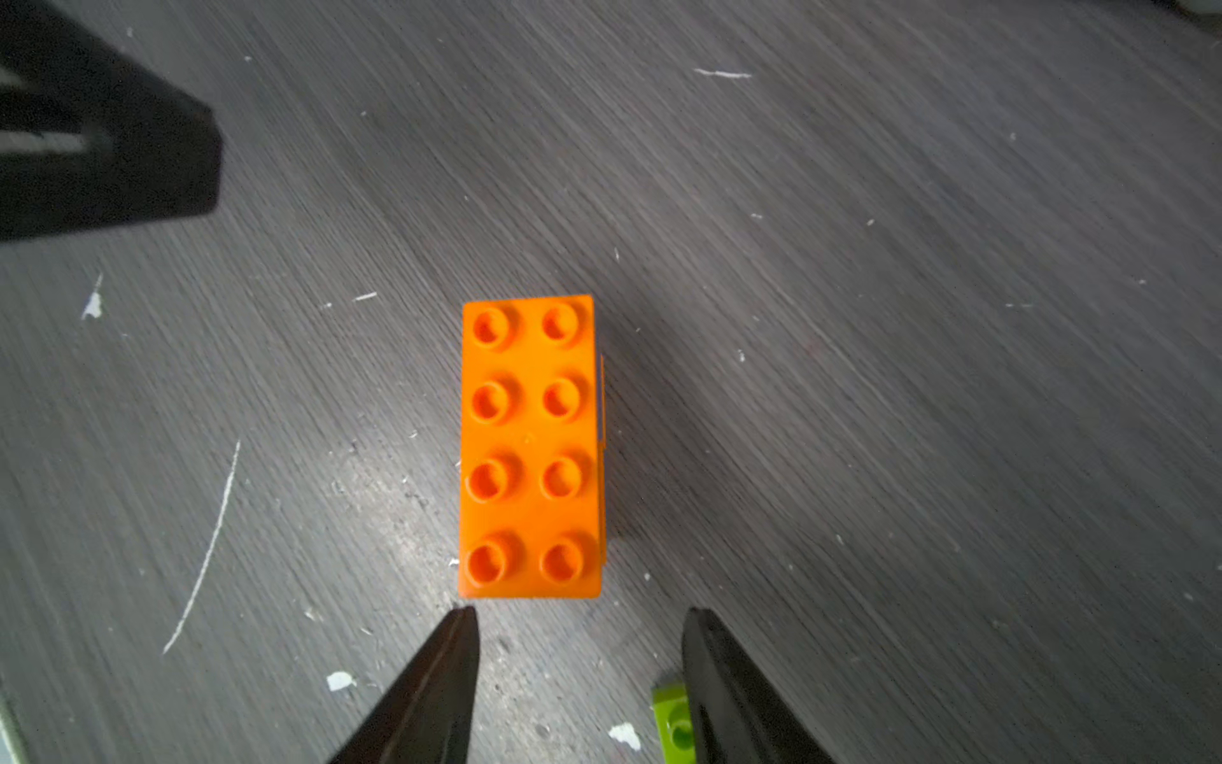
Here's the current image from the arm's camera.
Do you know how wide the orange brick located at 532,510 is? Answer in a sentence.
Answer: From the image, the width of the orange brick located at 532,510 is estimated at 3 centimetres.
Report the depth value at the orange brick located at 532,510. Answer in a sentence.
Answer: The distance from the camera to the orange brick located at 532,510 is 9 centimetres.
